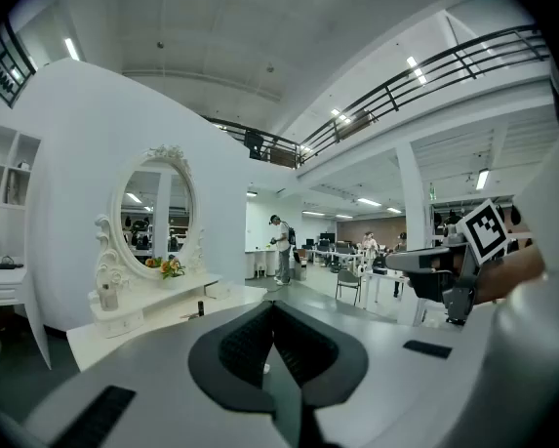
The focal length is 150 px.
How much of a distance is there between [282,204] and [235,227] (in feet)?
11.875

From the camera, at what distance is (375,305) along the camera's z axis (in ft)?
8.425

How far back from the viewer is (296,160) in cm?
383.5

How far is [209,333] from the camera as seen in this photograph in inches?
2.24

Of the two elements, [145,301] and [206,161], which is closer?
[145,301]

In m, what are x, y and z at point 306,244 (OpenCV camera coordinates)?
(0.914, 0.680, 4.843)

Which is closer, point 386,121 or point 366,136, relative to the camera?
point 386,121

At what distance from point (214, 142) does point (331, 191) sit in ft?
12.123

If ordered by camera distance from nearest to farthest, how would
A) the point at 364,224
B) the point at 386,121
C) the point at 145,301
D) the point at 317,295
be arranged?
the point at 145,301
the point at 386,121
the point at 317,295
the point at 364,224

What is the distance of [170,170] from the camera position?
748 millimetres

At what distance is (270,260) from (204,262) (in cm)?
345.9

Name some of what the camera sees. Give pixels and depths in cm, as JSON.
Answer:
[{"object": "tiny post", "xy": [202, 306], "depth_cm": 54.6}]

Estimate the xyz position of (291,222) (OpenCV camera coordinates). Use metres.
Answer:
(0.389, -0.067, 4.882)

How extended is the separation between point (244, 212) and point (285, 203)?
354.2 centimetres

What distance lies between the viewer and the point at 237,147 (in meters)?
1.400

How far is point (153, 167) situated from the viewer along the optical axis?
0.596m

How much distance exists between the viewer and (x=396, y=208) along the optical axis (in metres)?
4.708

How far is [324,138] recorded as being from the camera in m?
3.359
